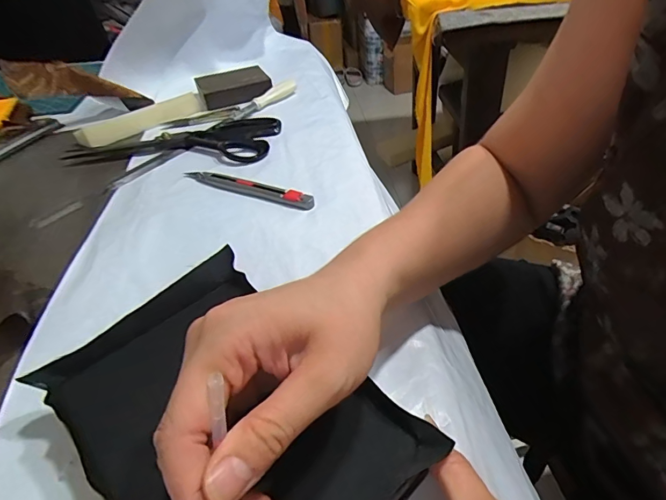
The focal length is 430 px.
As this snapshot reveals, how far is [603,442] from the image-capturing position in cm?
31.8

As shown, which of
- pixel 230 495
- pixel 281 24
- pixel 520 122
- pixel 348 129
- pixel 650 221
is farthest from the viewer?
pixel 281 24

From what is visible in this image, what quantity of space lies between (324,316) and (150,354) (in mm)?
150

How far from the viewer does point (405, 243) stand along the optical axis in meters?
0.258

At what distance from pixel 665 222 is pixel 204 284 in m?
0.285

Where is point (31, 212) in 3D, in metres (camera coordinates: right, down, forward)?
(-0.301, -0.037, 0.467)

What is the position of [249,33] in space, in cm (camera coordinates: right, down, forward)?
(-14.7, -38.8, 79.1)

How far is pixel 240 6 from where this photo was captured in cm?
72.2

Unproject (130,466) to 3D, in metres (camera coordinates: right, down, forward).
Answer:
(-0.102, 0.111, 0.231)

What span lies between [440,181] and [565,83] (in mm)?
109

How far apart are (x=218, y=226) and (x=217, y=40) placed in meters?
0.460

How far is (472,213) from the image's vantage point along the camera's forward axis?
31.1 cm

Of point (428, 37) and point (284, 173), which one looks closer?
point (284, 173)

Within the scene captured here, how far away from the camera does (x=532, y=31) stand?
0.918 metres

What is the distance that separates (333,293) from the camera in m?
0.198

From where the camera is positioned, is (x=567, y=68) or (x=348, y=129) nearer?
(x=567, y=68)

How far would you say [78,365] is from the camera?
0.274 meters

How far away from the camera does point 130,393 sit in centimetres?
26.2

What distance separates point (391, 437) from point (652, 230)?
0.179 meters

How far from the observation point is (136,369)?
0.900ft

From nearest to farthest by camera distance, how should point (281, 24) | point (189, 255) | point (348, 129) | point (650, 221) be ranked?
point (650, 221) < point (189, 255) < point (348, 129) < point (281, 24)

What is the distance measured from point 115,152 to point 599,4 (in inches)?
20.18

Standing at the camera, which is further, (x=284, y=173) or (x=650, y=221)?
(x=284, y=173)
